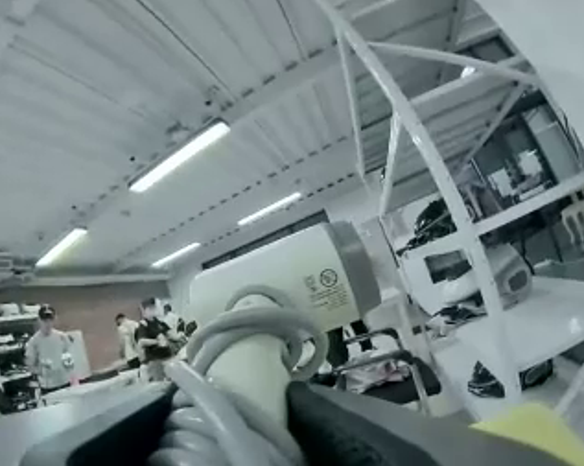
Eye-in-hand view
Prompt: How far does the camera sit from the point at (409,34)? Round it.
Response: 110 cm

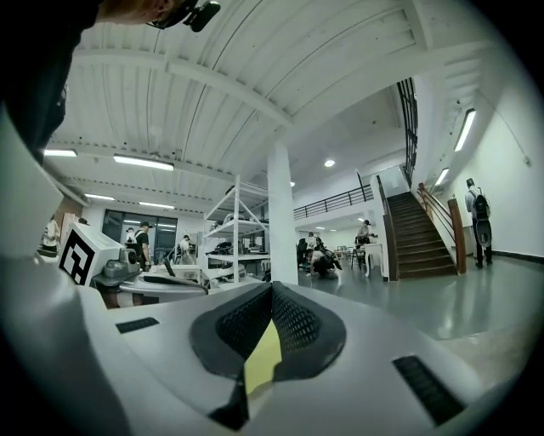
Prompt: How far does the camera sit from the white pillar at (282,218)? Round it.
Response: 157 cm

